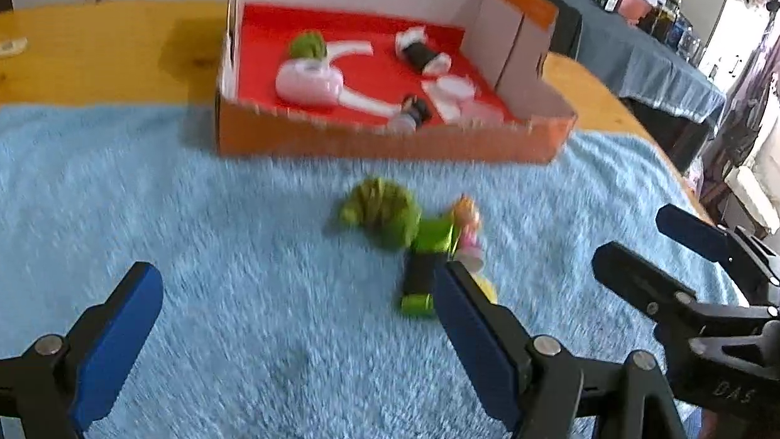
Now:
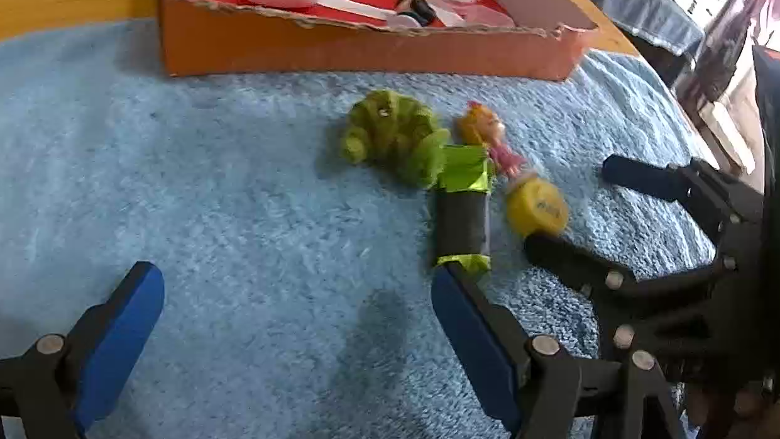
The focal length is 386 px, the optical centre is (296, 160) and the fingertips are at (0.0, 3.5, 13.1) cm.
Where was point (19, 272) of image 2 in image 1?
[100, 282]
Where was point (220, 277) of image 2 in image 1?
[246, 297]
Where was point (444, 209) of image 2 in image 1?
[412, 265]
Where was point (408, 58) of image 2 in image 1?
[404, 150]
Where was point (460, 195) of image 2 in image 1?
[425, 256]
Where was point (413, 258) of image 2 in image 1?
[388, 297]
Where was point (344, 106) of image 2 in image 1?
[349, 186]
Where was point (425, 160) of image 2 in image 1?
[402, 227]
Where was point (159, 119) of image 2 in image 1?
[212, 185]
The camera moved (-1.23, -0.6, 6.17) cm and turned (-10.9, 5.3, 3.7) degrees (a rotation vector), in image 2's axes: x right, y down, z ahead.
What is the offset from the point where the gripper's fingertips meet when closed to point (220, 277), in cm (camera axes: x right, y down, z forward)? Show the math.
In image 1: (246, 297)
Lens distortion: too large to triangulate
Depth by eye ≈ 12.6 cm
Right of the camera ≈ -2.6 cm
Down from the camera ≈ 4.0 cm
Offset = (right, down, depth) - fingertips = (-2.6, 4.0, 12.6) - (0.0, 3.5, 13.1) = (-2.6, 0.5, -0.5) cm
Between the fingers? maybe
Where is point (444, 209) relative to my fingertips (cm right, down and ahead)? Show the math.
In image 1: (412, 265)
Lens distortion: small
Without the rotation = (412, 265) rotated by (10.9, -5.3, -3.7) degrees = (375, 182)
Disparity in x = 375 - 444 = -69 px
Pixels from centre = 375 - 296 = 79 px
Depth = (focal length × move right - pixels from centre × move ahead) / disparity = (386 × (-1.23) - 79 × 6.17) / (-69) = (-474.78 - 487.43) / (-69) = -962.21 / (-69) = 13.9 cm
Right of the camera ≈ 5.6 cm
Down from the camera ≈ 1.9 cm
Offset = (right, down, depth) - fingertips = (5.6, 1.9, 13.9) - (0.0, 3.5, 13.1) = (5.6, -1.6, 0.8) cm
Between the fingers? no
